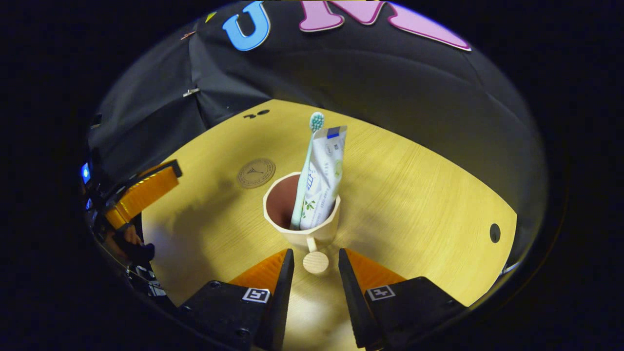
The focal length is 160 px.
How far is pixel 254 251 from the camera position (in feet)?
0.638

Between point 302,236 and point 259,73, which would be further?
point 259,73

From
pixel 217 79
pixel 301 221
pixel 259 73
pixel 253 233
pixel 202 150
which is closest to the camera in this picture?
pixel 301 221

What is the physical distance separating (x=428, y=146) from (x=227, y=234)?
477 mm

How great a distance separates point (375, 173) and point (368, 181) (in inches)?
1.04

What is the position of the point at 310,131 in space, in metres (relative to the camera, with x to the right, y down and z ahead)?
(-0.004, -0.146, 0.401)

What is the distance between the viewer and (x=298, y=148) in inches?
13.87

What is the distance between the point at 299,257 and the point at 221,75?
985 mm

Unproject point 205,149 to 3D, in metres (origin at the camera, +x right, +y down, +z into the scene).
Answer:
(-0.355, -0.113, 0.426)

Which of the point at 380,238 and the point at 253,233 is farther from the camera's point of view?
the point at 253,233

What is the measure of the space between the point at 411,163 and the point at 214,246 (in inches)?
16.11

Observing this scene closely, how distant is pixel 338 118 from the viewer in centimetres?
43.5

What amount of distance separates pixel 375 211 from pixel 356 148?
170 millimetres

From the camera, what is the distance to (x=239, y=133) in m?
0.464

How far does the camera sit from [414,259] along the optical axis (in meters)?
0.157

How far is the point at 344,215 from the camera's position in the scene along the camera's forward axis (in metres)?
0.225

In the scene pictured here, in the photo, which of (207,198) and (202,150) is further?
(202,150)

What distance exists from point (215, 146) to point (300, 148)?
30.3cm

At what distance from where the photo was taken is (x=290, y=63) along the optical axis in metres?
0.352

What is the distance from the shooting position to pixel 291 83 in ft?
1.495

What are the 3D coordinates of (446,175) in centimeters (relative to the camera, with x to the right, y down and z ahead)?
(29.0, -1.2, 24.7)

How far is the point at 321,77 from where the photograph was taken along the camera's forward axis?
0.348 metres

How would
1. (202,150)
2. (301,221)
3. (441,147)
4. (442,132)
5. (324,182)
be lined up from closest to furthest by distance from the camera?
(324,182) < (301,221) < (442,132) < (441,147) < (202,150)
